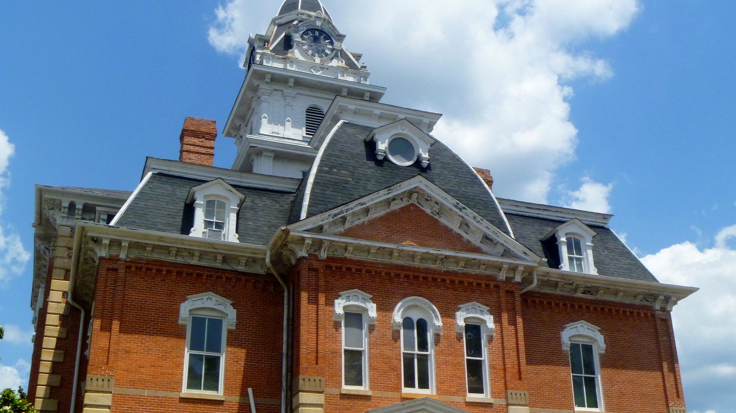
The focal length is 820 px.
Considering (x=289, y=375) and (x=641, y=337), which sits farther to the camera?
(x=641, y=337)

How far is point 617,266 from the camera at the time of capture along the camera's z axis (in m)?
25.3

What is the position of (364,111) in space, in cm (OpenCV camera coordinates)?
(-11, -302, 2612)

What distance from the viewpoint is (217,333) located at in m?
20.7

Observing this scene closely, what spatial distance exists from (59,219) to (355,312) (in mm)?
10001

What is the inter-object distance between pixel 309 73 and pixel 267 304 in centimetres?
1530

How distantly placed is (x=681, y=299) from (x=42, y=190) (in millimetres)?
19561

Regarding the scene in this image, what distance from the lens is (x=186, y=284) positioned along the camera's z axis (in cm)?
2076

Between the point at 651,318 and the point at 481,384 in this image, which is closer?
the point at 481,384

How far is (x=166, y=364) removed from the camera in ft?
64.9

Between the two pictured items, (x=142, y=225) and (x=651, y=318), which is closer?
(x=142, y=225)

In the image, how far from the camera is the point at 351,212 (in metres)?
20.6

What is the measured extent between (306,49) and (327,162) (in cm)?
1435

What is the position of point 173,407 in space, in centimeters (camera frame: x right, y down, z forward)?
(-458, 476, 1943)

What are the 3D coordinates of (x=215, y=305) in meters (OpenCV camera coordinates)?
(-3.85, 2.50, 20.73)

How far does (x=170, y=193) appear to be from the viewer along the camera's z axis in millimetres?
22520

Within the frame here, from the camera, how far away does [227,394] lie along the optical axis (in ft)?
65.8

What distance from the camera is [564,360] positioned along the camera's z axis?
76.1 ft

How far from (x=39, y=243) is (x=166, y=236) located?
8315 mm

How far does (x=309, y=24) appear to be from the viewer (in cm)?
3629

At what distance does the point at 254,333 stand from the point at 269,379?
1247 millimetres
